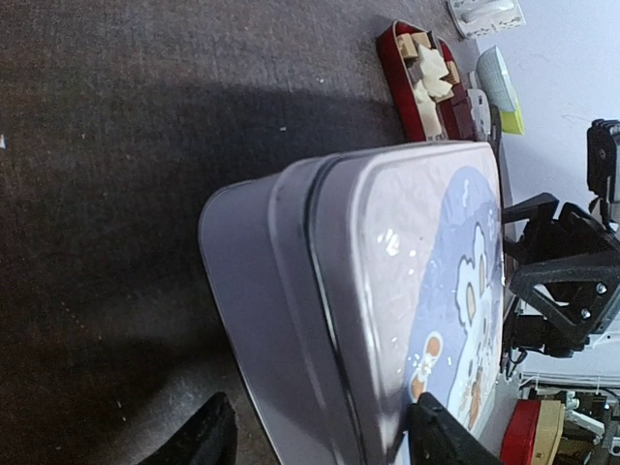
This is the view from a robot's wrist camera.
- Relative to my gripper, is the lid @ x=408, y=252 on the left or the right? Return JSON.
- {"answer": "right"}
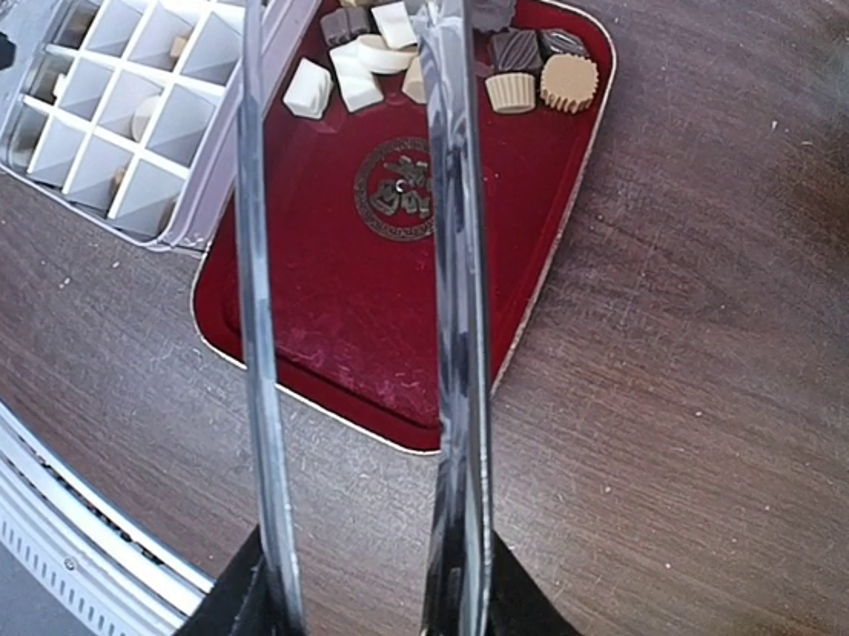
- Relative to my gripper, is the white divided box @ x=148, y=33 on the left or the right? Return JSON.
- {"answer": "left"}
